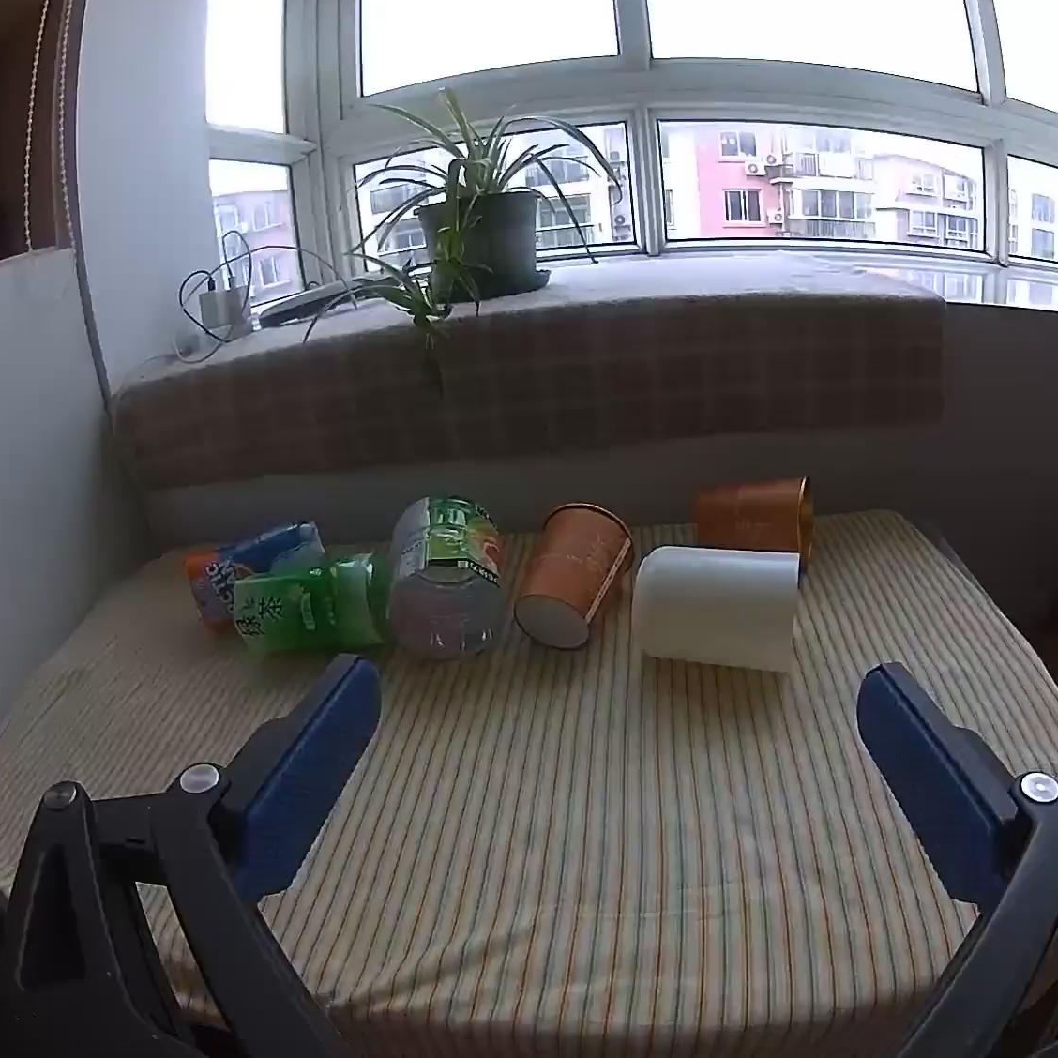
If something struck the white cup located at (718, 608) on its right as seen in the photo, would the white cup located at (718, 608) move toward the middle or the edge of the frame?
(a) the edge
(b) the middle
b
Does the left side of the frame lie nearer to the white cup located at (718, 608) than the right side does?
(a) no
(b) yes
a
